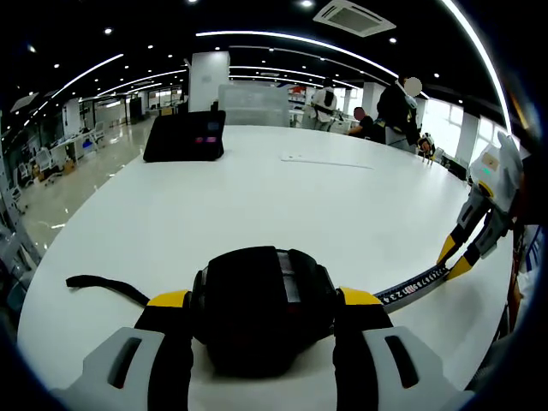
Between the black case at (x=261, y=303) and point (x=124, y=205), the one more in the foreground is the black case at (x=261, y=303).
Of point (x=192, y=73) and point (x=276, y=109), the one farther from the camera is point (x=192, y=73).
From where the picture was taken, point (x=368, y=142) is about 1.005 m away.
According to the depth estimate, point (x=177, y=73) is 4.128 m from the camera.
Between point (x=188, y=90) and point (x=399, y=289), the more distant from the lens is point (x=188, y=90).
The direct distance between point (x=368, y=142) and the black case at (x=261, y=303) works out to 1.238 m.
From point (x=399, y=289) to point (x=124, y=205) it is 0.414 m.
